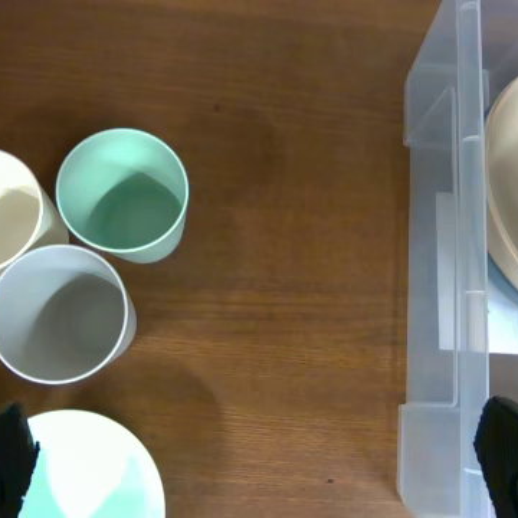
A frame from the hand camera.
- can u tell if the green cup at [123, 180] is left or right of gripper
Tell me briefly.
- The lateral correction needed for the green cup at [123, 180] is to the left.
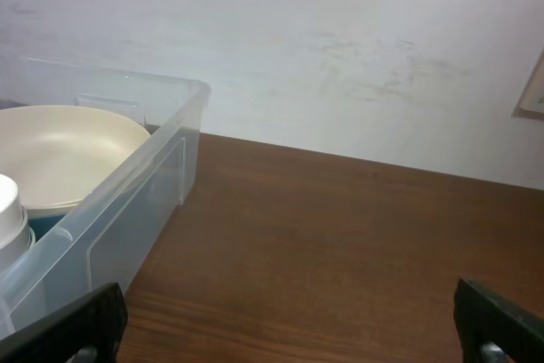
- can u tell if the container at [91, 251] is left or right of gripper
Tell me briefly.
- The lateral correction needed for the container at [91, 251] is to the left.
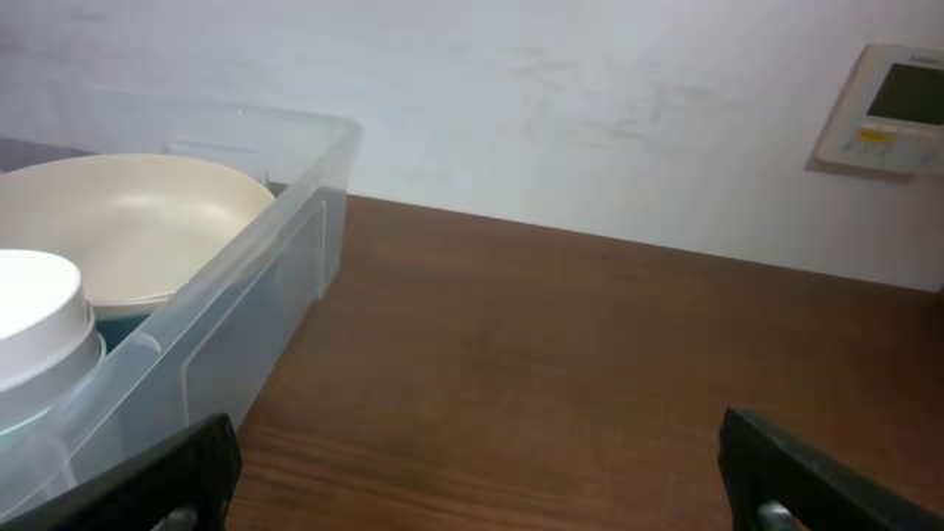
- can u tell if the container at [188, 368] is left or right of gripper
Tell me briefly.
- The lateral correction needed for the container at [188, 368] is to the left.
